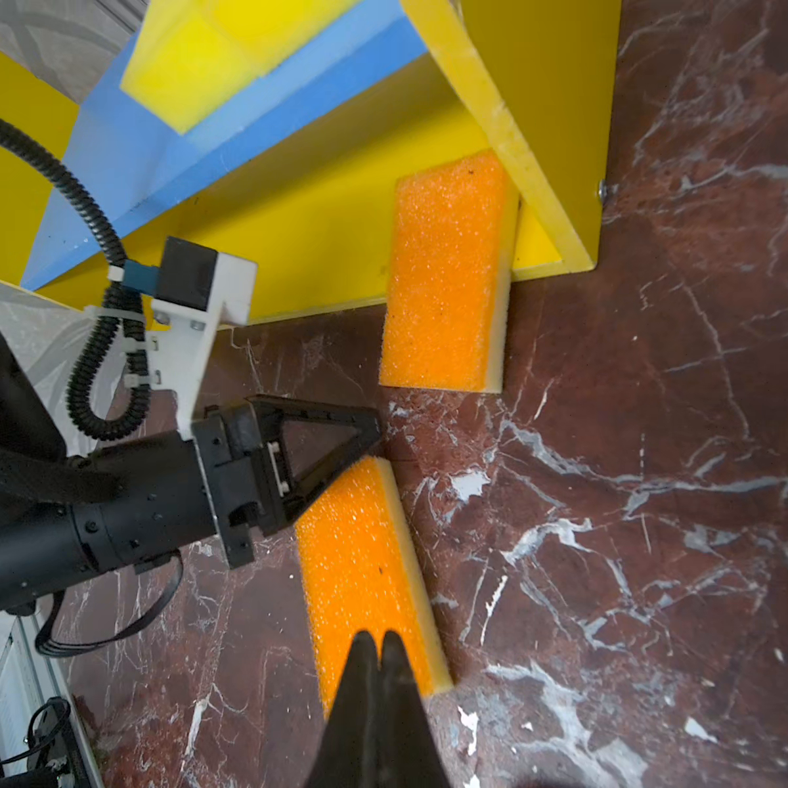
Operator: Is the x-value of the pale yellow sponge @ (210,44) larger than that of the skewed orange-topped sponge @ (459,201) in the image?
Robot: no
Operator: Starting at the skewed orange-topped sponge @ (459,201) in the picture, which direction, left or right, leads horizontally to the pale yellow sponge @ (210,44)?
Robot: left
